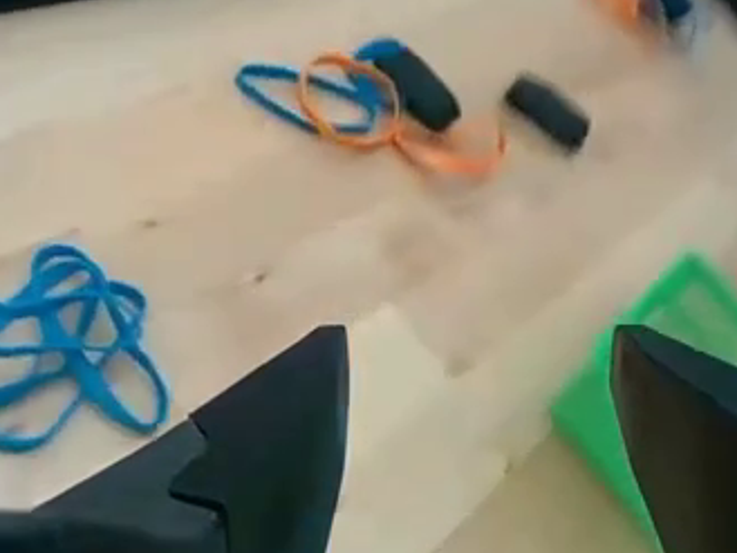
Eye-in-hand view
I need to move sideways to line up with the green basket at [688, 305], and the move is thirteen centimetres to the right.
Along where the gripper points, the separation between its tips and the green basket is twenty-five centimetres.
